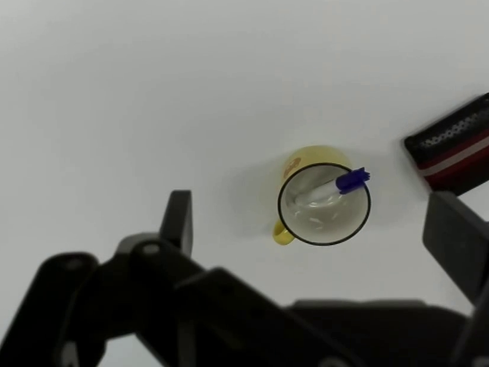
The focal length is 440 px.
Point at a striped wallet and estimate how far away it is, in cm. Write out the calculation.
Position in the image: (468, 143)
Edges: (447, 115), (484, 182)
Apparent size = √((484 - 447)² + (182 - 115)²) = 77 px
Physical size ≈ 8.6 cm
Distance = focal length · physical size / apparent size = 440 · 8.6 / 77 = 49.1 cm
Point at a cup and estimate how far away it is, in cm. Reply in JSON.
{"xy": [325, 228], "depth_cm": 48.2}
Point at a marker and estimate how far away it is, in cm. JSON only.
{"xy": [336, 187], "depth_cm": 46.4}
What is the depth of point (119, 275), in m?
0.113
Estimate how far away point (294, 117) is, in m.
0.523
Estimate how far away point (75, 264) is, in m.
0.106
